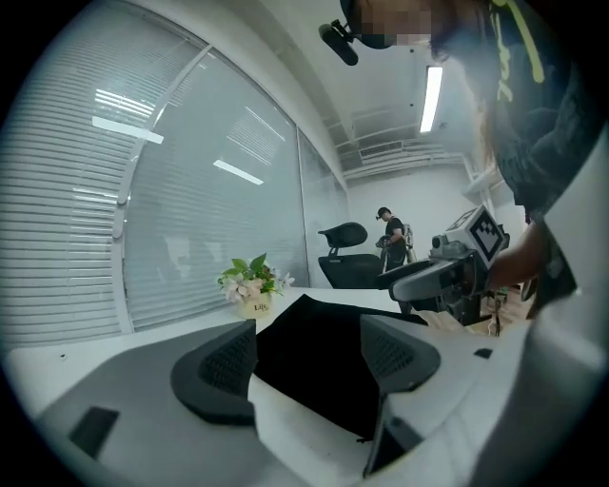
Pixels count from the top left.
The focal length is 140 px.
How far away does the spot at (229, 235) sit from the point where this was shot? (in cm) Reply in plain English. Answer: The distance between the lens and the spot at (229, 235) is 58.2 cm.
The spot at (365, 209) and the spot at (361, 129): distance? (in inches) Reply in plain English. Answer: As the crow flies, the spot at (365, 209) to the spot at (361, 129) is 67.2 in.
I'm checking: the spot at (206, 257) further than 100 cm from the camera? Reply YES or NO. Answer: NO
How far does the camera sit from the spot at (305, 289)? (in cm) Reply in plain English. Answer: The z-distance from the camera to the spot at (305, 289) is 79.2 cm.
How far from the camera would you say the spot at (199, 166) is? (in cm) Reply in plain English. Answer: The spot at (199, 166) sits 45.4 cm from the camera.
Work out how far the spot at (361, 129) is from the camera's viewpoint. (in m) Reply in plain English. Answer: In this image, the depth of the spot at (361, 129) is roughly 2.315 m.
